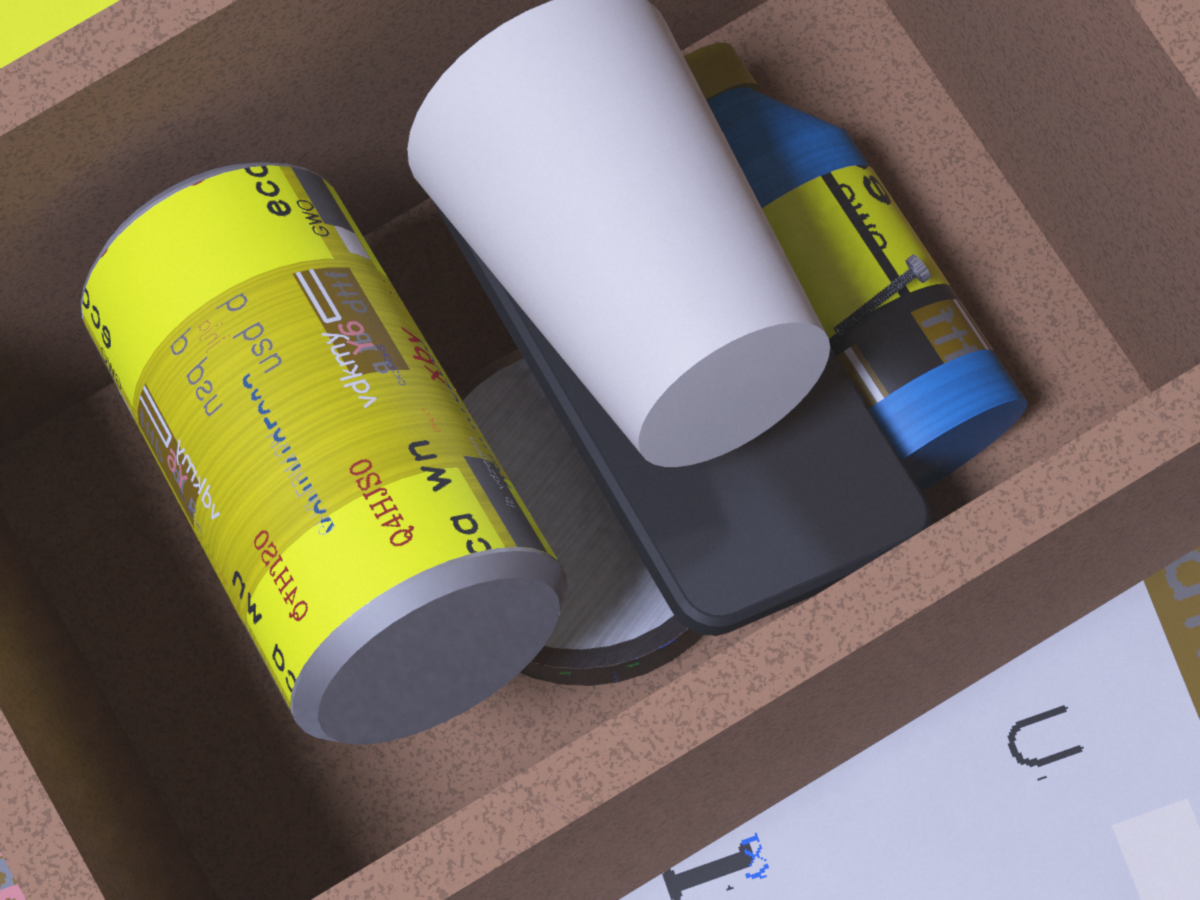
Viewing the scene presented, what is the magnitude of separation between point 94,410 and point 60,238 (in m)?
0.105

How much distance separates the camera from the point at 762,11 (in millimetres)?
783

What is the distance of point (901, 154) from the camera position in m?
0.771

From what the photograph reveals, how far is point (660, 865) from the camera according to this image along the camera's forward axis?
0.713 m

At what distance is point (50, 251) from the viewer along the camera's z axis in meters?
0.672

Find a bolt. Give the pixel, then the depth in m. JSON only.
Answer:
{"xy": [886, 293], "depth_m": 0.701}

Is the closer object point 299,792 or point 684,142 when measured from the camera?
point 684,142

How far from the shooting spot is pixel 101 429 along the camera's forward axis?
765 millimetres

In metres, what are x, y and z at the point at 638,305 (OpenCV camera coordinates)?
(0.008, -0.031, 0.613)

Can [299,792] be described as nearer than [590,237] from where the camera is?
No

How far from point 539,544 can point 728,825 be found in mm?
135

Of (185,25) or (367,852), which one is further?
(367,852)

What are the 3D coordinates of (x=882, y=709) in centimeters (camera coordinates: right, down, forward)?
(6.7, 6.1, 68.0)

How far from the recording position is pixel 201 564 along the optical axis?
0.754 meters

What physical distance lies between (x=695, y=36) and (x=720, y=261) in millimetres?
178

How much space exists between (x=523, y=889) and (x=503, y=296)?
0.479ft

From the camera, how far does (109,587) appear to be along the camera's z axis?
2.475ft

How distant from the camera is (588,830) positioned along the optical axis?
589mm
